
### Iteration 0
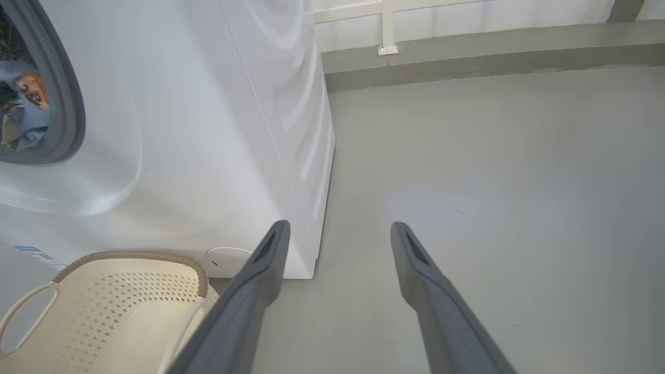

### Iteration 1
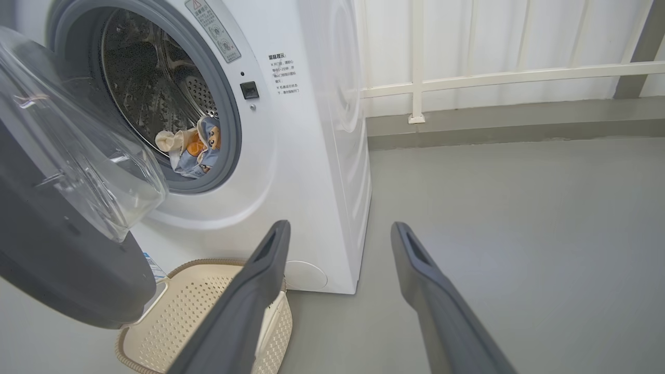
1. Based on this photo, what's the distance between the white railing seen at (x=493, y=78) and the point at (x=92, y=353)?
About 1.424 m.
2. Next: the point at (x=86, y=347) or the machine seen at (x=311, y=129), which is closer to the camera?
The machine seen at (x=311, y=129).
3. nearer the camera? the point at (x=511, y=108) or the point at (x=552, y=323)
It's the point at (x=552, y=323).
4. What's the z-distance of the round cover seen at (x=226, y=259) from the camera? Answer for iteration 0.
Close to 0.378 m.
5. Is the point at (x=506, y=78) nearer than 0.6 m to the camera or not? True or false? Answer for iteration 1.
False
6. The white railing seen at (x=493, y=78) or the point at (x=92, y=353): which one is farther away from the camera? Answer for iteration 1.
The white railing seen at (x=493, y=78), it's more distant.
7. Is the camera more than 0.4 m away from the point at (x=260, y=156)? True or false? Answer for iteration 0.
False
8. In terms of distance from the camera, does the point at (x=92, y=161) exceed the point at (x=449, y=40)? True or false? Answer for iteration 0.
False
